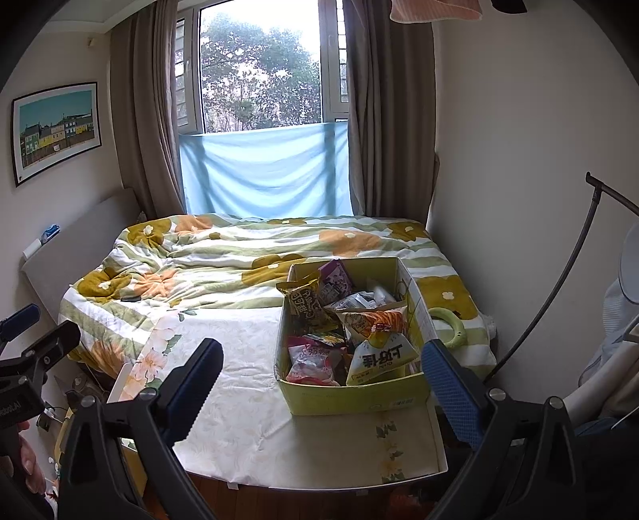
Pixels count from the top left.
> Point to a gold bag.
(x=306, y=306)
> Can the camera see the snack box right now? Yes or no?
yes
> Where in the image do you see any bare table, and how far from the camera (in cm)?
I don't see any bare table in this image.
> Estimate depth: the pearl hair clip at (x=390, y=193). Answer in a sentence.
I can't tell, because I don't see any pearl hair clip.
> Which is closer to the camera if you compare the surface at (x=235, y=422) and the surface at (x=331, y=96)? Answer in a sentence.
In the comparison between the surface at (x=235, y=422) and the surface at (x=331, y=96), the closer to the camera is the surface at (x=235, y=422).
> If I'm looking through this camera, how far away is the yellow-and-white triangular bag? Answer in a sentence.
The range from the camera to the yellow-and-white triangular bag is 31.6 cm.
